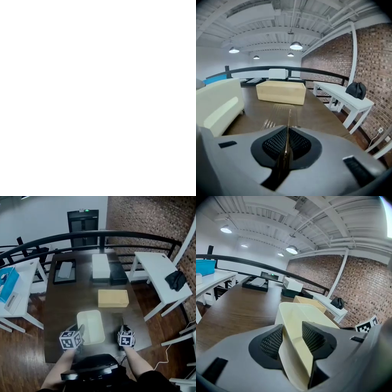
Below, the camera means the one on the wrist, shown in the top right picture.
- which nearer the spot at (x=237, y=96) or the spot at (x=320, y=58): The spot at (x=237, y=96).
- farther target (the spot at (x=331, y=101), the spot at (x=271, y=74)): The spot at (x=331, y=101).
- the spot at (x=307, y=66) distance from viewpoint: 3907 mm.
- depth at the spot at (x=288, y=96): 260 mm.
